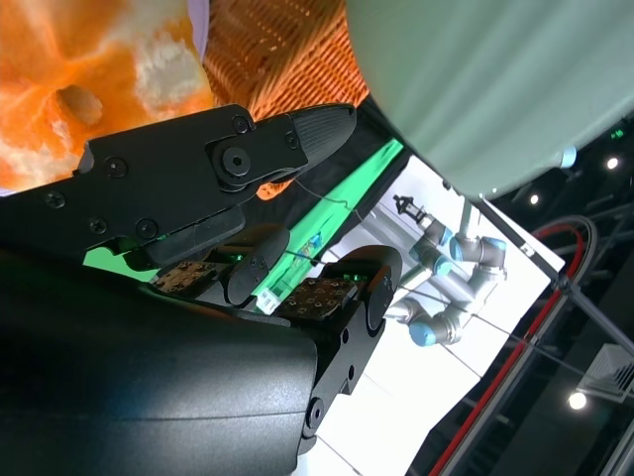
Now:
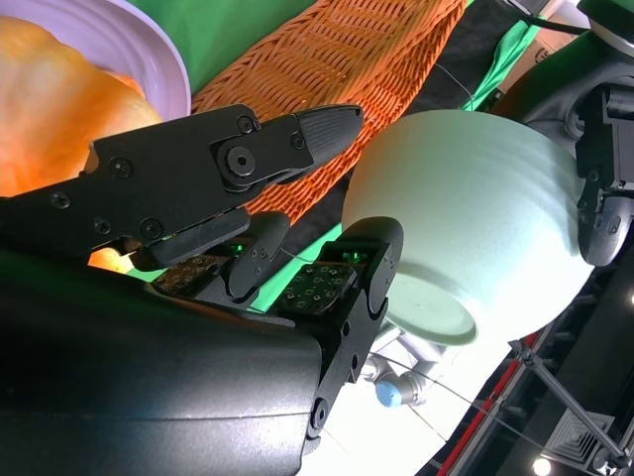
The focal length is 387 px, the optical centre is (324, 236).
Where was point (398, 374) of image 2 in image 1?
[431, 315]
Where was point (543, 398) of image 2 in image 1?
[579, 335]
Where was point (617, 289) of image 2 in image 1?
out of view
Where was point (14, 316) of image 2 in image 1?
on the gripper
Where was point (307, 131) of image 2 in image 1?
on the gripper
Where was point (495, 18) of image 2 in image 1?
out of view
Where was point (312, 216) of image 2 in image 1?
[338, 156]
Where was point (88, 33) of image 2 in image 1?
out of view
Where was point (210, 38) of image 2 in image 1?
out of view
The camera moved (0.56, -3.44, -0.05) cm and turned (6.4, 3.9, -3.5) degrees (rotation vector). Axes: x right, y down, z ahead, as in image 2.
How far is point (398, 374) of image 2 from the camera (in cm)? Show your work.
In image 1: (431, 315)
Lens distortion: small
Without the rotation = (431, 315) rotated by (-6.4, -3.9, 3.5) degrees = (400, 365)
Disparity in y = 365 - 374 = -9 px, too small to triangulate
Depth ≈ 136.5 cm
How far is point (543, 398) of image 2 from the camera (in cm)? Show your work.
In image 1: (579, 335)
Lens distortion: small
Without the rotation = (579, 335) rotated by (-6.4, -3.9, 3.5) degrees = (544, 392)
Disparity in y = 392 - 398 = -6 px, too small to triangulate
Depth ≈ 222.0 cm
